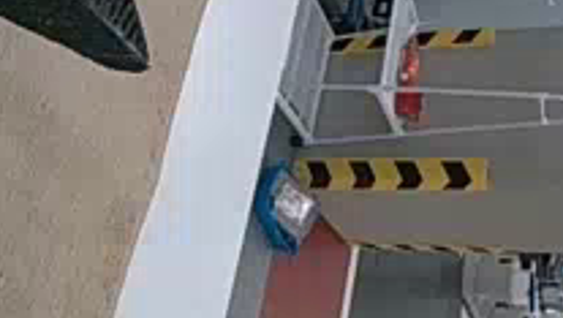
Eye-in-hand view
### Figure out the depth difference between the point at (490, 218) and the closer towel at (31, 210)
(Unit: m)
2.06

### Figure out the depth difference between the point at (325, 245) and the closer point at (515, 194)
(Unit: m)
0.79

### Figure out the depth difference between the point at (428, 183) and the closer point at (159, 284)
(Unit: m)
1.79

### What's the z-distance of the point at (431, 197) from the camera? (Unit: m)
2.32

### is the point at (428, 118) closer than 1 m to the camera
No

